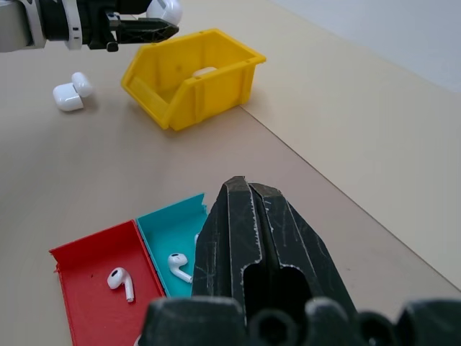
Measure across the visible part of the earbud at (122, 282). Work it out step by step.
Real span: about 2.6 cm
Edge pixels: (111, 273), (133, 291)
Apparent span = sqrt((133 - 111)^2 + (291 - 273)^2) = 28 px
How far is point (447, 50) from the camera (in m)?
0.53
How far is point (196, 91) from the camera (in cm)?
35.5
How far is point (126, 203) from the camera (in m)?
0.31
